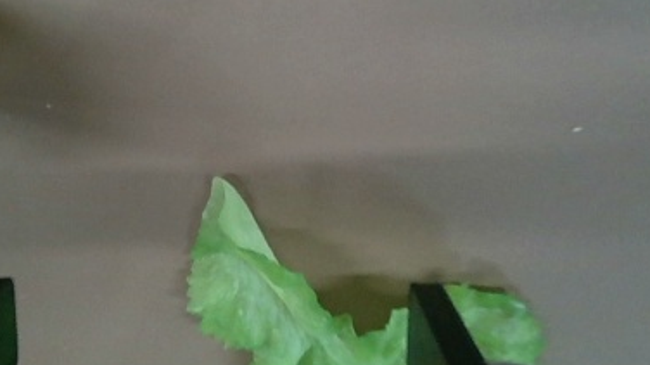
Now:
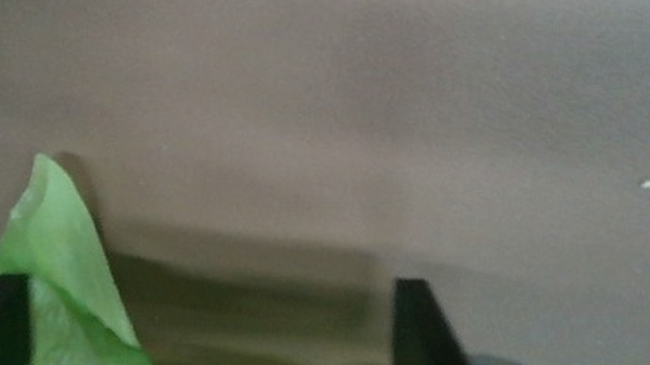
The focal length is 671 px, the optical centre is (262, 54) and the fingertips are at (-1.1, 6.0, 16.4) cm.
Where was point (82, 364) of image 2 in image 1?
[258, 297]
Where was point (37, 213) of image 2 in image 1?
[220, 215]
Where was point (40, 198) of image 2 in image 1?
[221, 206]
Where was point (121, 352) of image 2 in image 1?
[285, 281]
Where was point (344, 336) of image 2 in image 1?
[415, 225]
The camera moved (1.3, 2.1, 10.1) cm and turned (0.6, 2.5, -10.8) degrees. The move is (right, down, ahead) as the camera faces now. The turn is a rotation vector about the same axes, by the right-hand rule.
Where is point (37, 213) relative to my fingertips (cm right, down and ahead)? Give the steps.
Match in image 1: (220, 215)
Lens distortion: small
With the camera's turn undone = (220, 215) rotated by (-0.6, -2.5, 10.8) degrees = (160, 210)
Shift in x = 160 - 37 = 123 px
Pixels from centre = 160 - 262 = -102 px
Depth = (focal length * move right - pixels from centre * move ahead) / shift = (671 * 1.3 - (-102) * 10.1) / 123 = (872.3 - (-1030.2)) / 123 = 1902.5 / 123 = 15.5 cm
Right of the camera = (x - centre x) * depth / focal length = (37 - 262) * 15.5 / 671 = -5.2 cm
Down from the camera = (y - centre y) * depth / focal length = (213 - 54) * 15.5 / 671 = 3.7 cm
Offset = (right, down, depth) - fingertips = (-5.2, 3.7, 15.5) - (-1.1, 6.0, 16.4) = (-4.1, -2.3, -0.9) cm
Between the fingers? no
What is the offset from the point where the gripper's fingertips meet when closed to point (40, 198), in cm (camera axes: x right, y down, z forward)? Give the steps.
Match in image 1: (221, 206)
Lens distortion: small
With the camera's turn undone = (221, 206) rotated by (-0.6, -2.5, 10.8) degrees = (163, 201)
Shift in x = 163 - 40 = 123 px
Pixels from centre = 163 - 262 = -99 px
Depth = (focal length * move right - pixels from centre * move ahead) / shift = (671 * 1.3 - (-99) * 10.1) / 123 = (872.3 - (-999.9)) / 123 = 1872.2 / 123 = 15.2 cm
Right of the camera = (x - centre x) * depth / focal length = (40 - 262) * 15.2 / 671 = -5.0 cm
Down from the camera = (y - centre y) * depth / focal length = (198 - 54) * 15.2 / 671 = 3.3 cm
Offset = (right, down, depth) - fingertips = (-5.0, 3.3, 15.2) - (-1.1, 6.0, 16.4) = (-3.9, -2.7, -1.2) cm
Between the fingers? no
